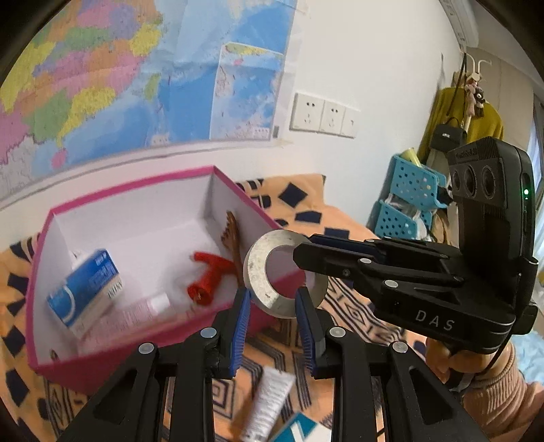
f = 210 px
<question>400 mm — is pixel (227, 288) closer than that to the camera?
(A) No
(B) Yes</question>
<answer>(B)</answer>
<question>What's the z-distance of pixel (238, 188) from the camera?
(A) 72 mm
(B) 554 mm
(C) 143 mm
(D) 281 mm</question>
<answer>(D)</answer>
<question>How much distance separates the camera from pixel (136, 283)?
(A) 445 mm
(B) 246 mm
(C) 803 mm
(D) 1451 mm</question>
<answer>(B)</answer>
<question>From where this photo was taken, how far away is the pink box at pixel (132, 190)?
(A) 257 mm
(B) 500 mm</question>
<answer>(A)</answer>
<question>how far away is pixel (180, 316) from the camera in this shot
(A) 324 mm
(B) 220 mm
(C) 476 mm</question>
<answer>(B)</answer>
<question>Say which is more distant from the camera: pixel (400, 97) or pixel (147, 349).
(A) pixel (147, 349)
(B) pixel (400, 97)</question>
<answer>(B)</answer>
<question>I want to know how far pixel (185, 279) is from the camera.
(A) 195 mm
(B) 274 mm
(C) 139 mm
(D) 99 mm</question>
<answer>(B)</answer>
